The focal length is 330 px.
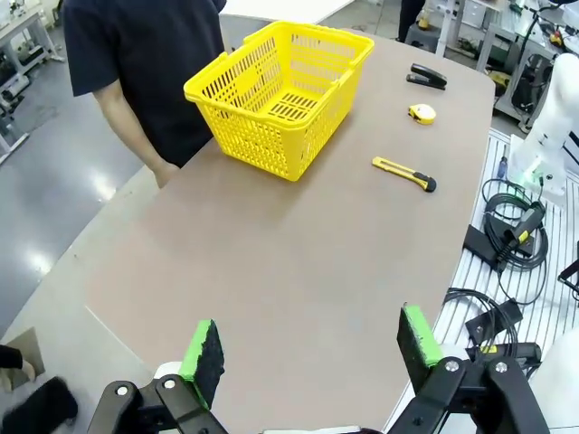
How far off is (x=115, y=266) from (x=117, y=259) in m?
0.014

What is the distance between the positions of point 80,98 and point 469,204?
10.798ft

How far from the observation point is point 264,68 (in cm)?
72.0

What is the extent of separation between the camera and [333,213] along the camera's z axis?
2.009ft

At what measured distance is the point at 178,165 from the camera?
884 millimetres

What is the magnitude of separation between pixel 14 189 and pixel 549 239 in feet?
10.537

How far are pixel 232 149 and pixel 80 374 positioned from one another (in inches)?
53.34

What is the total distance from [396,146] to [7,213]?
8.664 ft

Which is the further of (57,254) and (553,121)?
(57,254)

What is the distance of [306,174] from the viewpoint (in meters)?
0.668

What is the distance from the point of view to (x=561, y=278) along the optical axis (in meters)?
0.562

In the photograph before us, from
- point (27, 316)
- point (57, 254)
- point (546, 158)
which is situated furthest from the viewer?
point (57, 254)

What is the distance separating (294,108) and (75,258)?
152.2 centimetres

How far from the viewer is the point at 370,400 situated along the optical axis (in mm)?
431

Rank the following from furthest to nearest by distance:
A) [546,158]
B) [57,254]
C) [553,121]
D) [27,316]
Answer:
[57,254] → [27,316] → [546,158] → [553,121]

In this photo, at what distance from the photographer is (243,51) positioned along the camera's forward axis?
2.087 ft

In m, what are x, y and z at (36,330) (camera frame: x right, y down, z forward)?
(-1.355, 0.600, 1.324)

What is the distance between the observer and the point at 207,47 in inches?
29.10

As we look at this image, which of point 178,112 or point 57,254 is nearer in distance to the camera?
point 178,112

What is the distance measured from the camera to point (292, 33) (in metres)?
0.694

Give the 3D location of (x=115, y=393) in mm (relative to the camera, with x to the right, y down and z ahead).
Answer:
(-53, 54, 81)

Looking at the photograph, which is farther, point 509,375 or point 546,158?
point 546,158

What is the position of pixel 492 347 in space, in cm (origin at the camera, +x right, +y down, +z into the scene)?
(42.6, 26.7, 55.2)
